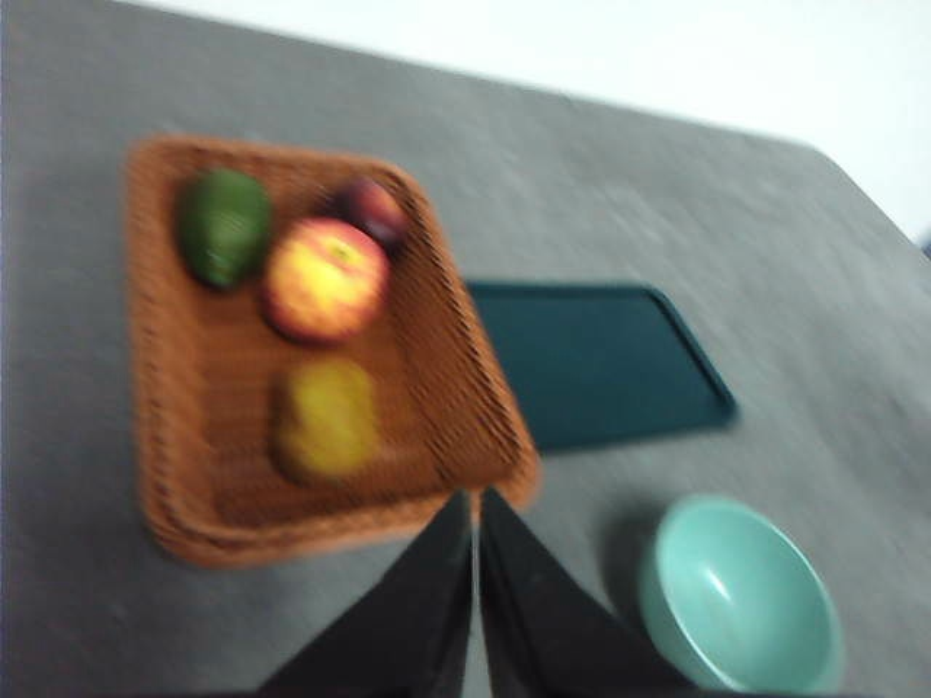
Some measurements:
[INFO] the golden fruit - width (centimeters): 4.9
[INFO] the green fruit measured length (centimeters): 7.5
[INFO] the golden fruit or the green fruit in front: golden fruit
[INFO] spatial distance the green fruit seen at (221,224) to the golden fruit seen at (326,420) (centimeters): 14.3
